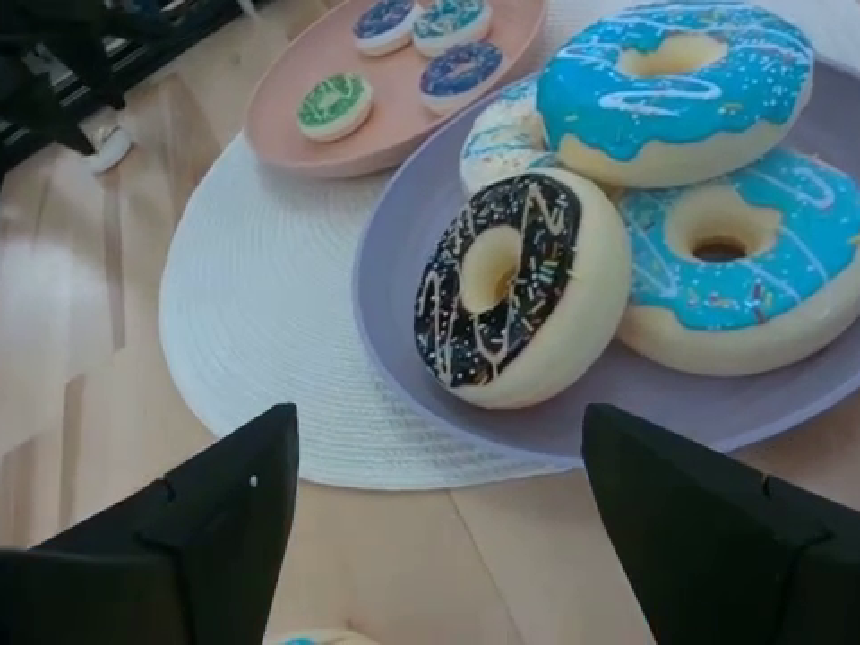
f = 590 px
<question>If the image were rotated by two quarter turns, would the light blue donut at x=726, y=296 sit on the left or right?</question>
<answer>left</answer>
<question>If the photo were rotated 180 degrees, would the dark blue donut at x=463, y=68 be to the left or right of the light blue donut at x=726, y=296?</question>
<answer>right</answer>
<question>Suppose a depth-based mist overlay is applied to the picture. Which of the light blue donut at x=726, y=296 or the dark blue donut at x=463, y=68 would be hidden less by the mist?</question>
<answer>the light blue donut</answer>
<question>In the OpenGL convention, where the camera looks down the negative z axis, which object has a z value nearer to zero, the dark blue donut at x=463, y=68 or the light blue donut at x=726, y=296?</question>
<answer>the light blue donut</answer>
